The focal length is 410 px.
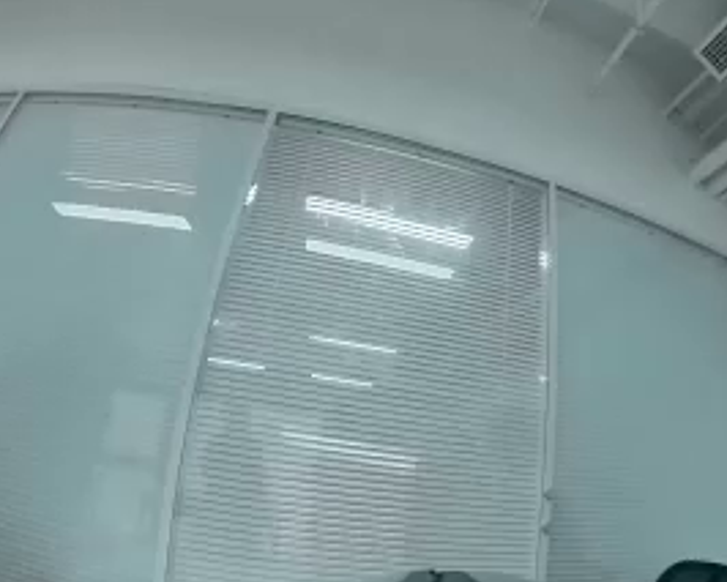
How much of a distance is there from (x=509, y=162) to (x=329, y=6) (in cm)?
103.2

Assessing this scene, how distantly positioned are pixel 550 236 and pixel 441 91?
0.70 meters

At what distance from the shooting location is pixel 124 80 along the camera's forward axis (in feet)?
4.58

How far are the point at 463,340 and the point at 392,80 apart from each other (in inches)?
40.25

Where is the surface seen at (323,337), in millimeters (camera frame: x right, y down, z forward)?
(-109, 124, 1124)

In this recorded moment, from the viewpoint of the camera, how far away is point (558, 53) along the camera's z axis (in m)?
1.77

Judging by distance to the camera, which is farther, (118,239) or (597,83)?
(597,83)

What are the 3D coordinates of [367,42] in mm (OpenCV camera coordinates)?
(-6, -998, 1595)

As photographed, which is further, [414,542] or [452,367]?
[452,367]

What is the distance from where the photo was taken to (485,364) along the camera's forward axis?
113.8 centimetres

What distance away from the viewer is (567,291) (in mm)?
1262

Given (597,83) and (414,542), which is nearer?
(414,542)

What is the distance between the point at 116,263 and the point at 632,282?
1688mm

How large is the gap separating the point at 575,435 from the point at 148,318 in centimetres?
126.9

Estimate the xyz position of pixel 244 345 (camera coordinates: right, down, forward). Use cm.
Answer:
(-31.9, 13.9, 109.4)

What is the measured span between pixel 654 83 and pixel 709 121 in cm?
35.8

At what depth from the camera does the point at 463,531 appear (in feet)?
3.09

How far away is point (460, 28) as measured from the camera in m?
1.72

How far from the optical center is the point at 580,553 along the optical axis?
0.92m

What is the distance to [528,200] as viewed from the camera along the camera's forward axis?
4.577 ft

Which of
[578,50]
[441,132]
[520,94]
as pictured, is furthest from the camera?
[578,50]

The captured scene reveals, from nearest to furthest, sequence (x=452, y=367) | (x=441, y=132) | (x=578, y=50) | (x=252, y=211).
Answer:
(x=452, y=367), (x=252, y=211), (x=441, y=132), (x=578, y=50)

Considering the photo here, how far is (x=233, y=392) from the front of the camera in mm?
1043
